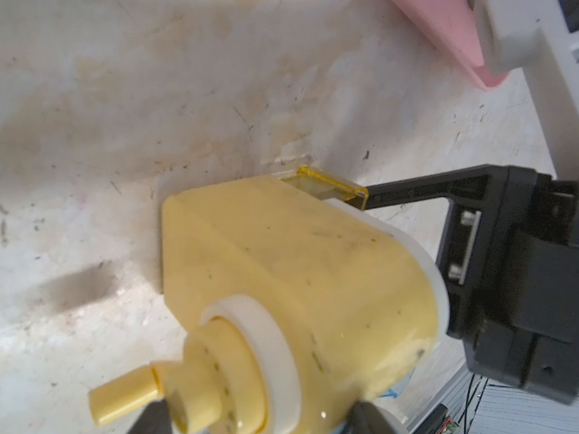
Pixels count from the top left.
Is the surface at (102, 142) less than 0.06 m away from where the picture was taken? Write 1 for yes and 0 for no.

0

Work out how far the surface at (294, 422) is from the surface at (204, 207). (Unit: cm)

6.3

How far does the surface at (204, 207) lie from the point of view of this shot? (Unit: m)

0.120

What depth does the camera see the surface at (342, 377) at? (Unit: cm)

8.9

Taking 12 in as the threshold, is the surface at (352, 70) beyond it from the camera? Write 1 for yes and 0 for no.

0

